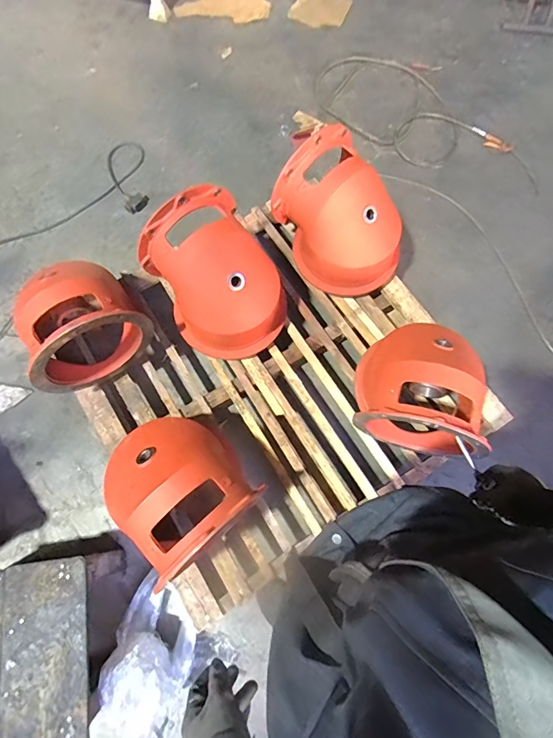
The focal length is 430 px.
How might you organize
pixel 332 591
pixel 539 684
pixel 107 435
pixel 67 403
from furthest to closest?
1. pixel 67 403
2. pixel 107 435
3. pixel 332 591
4. pixel 539 684

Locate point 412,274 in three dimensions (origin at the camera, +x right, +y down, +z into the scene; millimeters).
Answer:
(541, -375, 1703)

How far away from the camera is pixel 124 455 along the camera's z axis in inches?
42.34

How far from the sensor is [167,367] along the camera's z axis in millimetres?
1555

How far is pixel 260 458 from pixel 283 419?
0.148 metres

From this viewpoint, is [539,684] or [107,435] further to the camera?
[107,435]

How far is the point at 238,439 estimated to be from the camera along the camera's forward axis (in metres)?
1.437

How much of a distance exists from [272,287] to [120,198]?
3.160ft

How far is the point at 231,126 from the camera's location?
189.9 cm

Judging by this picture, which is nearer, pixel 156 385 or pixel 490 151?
pixel 156 385

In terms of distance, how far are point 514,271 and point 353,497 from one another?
1.111m

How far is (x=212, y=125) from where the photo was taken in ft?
6.223

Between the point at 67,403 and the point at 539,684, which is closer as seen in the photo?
the point at 539,684

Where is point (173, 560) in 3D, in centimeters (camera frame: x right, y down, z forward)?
(-22.2, 41.0, 92.0)

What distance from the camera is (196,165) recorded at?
6.420 ft

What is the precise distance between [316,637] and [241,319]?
3.248 ft

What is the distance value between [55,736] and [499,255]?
1.983 metres

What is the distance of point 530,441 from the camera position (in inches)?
60.46

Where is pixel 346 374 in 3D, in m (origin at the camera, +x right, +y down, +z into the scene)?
(0.233, 0.018, 1.430)

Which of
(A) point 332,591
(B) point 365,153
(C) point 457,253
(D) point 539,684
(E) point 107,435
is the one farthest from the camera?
(B) point 365,153

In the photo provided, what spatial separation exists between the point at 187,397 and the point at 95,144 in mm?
1314

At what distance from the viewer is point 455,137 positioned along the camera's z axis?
2026 mm

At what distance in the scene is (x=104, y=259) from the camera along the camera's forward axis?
1.759 m
